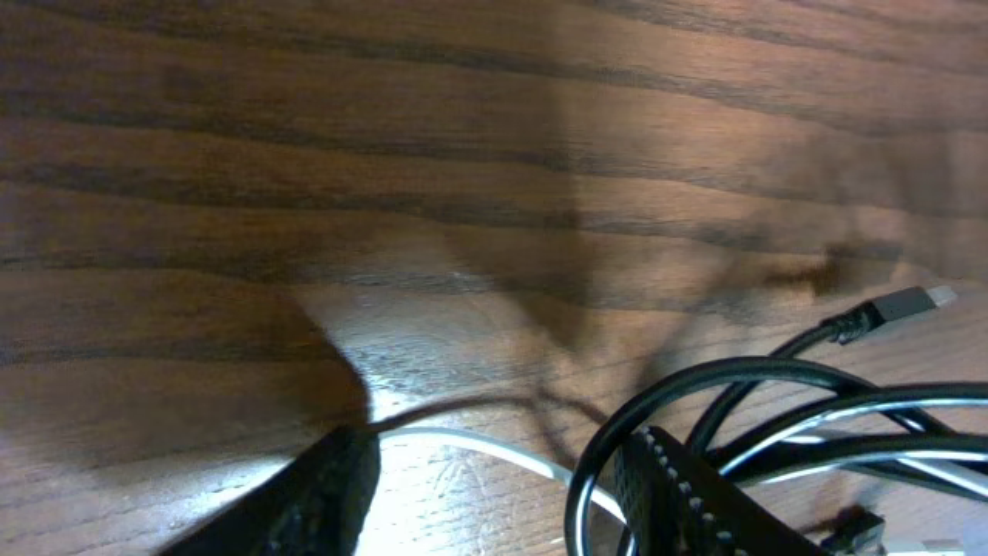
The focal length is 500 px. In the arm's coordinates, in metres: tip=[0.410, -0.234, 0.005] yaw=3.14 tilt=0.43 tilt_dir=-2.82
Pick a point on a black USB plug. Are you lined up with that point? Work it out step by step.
Black USB plug: at (917, 300)
Where the gripper would land: (466, 415)
Gap right in the picture ≈ 0.116 m
Gap up in the picture ≈ 0.016 m
Picture right, in the arm's axes = (cos(yaw), sin(yaw)) = (cos(3.14), sin(3.14)) = (-1.000, 0.002)
Picture up, in the arm's axes = (-sin(yaw), cos(yaw)) = (-0.002, -1.000)
Move = gap right * picture right + gap up * picture up = 0.116 * (-1.000, 0.002) + 0.016 * (-0.002, -1.000) = (-0.116, -0.016) m
Target = tip + move = (0.410, -0.234) + (-0.116, -0.016) = (0.294, -0.250) m
Length of the move = sqrt((-0.116)^2 + (-0.016)^2) = 0.117 m
Lined up (within 0.02 m)? 0.117 >= 0.02, so no
